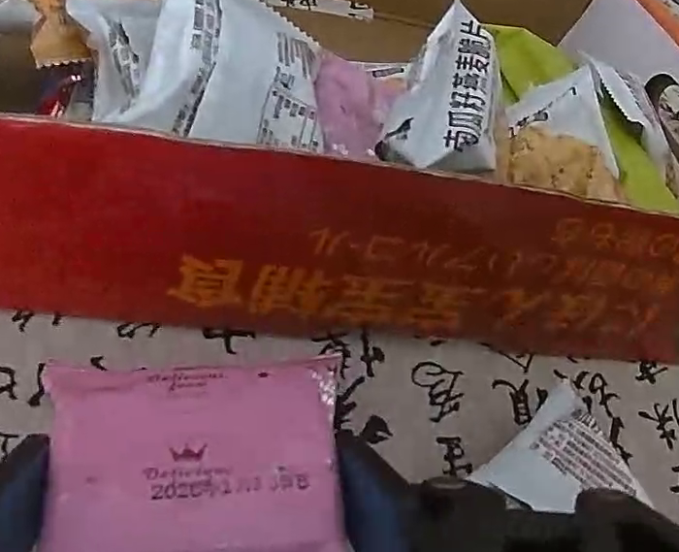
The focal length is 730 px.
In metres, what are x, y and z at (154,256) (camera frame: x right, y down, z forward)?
(-0.045, -0.005, 0.174)

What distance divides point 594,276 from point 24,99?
20.5 centimetres

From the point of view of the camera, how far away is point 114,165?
14.9cm

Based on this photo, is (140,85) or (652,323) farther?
(652,323)

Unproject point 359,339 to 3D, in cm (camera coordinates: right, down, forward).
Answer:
(0.6, 1.9, 21.8)

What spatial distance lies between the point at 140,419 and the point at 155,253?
0.06m

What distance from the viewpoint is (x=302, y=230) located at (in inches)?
6.78

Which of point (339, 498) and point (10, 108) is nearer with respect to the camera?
point (339, 498)

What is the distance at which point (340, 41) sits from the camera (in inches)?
13.77

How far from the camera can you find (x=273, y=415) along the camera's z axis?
133 millimetres

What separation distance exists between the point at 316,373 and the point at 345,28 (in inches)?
10.23

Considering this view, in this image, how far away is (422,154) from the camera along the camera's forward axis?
0.554 feet

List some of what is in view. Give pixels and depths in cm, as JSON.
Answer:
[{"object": "flat pink foil snack packet", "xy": [196, 499], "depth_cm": 12.0}, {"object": "red cardboard box", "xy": [307, 246], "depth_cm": 17.8}]

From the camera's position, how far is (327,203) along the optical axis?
166 millimetres

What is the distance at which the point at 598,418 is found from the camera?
0.23m

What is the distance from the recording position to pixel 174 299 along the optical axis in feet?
0.62

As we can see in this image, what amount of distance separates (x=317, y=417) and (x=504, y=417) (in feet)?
0.32

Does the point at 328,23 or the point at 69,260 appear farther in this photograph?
the point at 328,23
